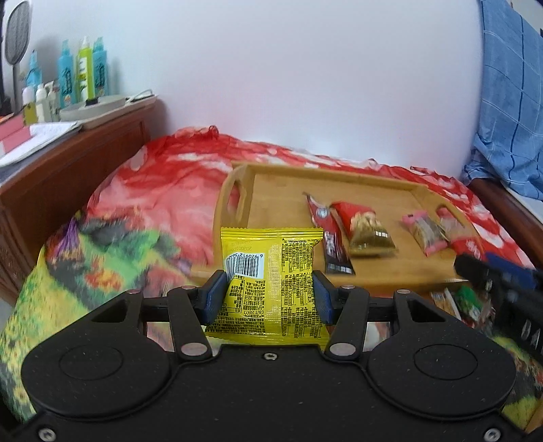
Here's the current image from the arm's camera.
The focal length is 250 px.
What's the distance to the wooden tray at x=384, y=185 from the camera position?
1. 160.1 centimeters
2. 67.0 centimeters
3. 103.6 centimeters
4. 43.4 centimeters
4
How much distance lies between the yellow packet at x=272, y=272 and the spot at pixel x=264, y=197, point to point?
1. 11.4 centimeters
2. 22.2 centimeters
2
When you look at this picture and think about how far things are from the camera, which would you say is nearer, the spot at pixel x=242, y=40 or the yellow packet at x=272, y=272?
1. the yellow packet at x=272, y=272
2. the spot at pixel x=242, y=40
1
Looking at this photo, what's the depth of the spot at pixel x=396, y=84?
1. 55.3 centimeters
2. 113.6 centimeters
1
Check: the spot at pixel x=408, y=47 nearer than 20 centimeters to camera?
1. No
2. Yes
1
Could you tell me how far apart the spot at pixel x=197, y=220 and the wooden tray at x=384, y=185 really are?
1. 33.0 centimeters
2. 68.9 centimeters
1
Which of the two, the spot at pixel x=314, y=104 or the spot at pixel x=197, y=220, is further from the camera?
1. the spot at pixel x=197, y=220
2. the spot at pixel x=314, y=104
2
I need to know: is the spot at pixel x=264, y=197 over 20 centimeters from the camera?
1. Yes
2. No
1
